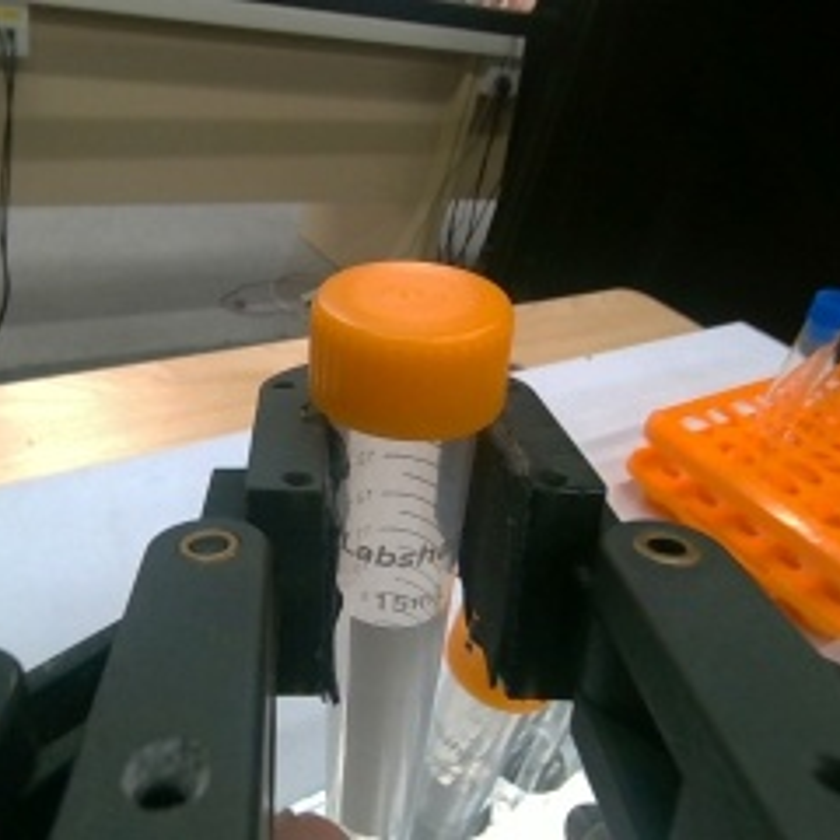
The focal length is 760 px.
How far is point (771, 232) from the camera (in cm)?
116.4
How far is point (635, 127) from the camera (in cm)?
134.2
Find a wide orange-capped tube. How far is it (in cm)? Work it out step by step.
Position in the image: (411, 320)
Endpoints: (314, 345), (509, 357)
Size in pixels = √((509 − 314)² + (357 − 345)²) = 195 px
Real size ≈ 2.3 cm
Depth = focal length × real size ÷ size in pixels = 760 × 2.3 ÷ 195 = 9.0 cm
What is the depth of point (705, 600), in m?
0.066
